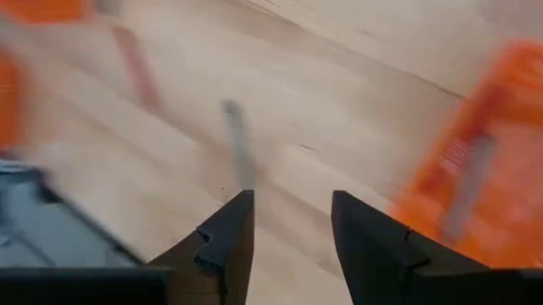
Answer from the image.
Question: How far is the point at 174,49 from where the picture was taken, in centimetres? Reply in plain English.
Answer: About 30.1 cm.

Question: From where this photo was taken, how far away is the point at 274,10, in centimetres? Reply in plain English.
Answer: 25.0 cm from the camera.

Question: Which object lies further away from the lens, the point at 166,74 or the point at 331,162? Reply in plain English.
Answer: The point at 166,74 is deeper.

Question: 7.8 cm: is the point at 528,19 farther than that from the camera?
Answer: Yes

